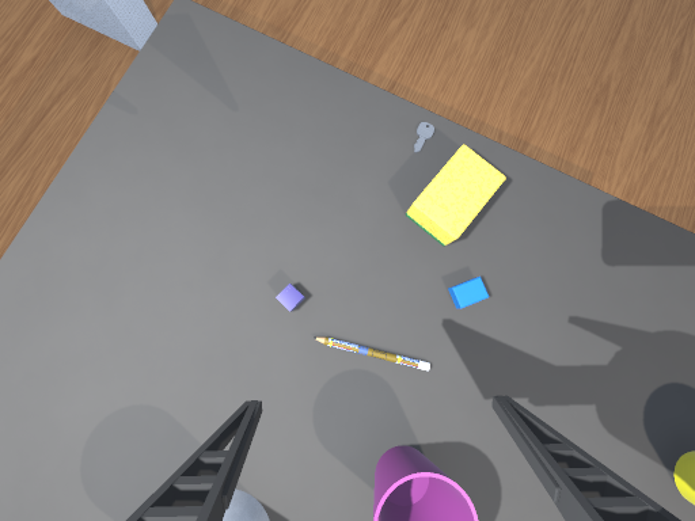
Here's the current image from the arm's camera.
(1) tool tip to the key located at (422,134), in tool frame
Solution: 79 mm right; 122 mm up; 307 mm forward.
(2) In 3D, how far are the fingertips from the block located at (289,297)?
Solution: About 229 mm.
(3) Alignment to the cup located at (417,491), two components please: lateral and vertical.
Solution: 59 mm right; 221 mm down.
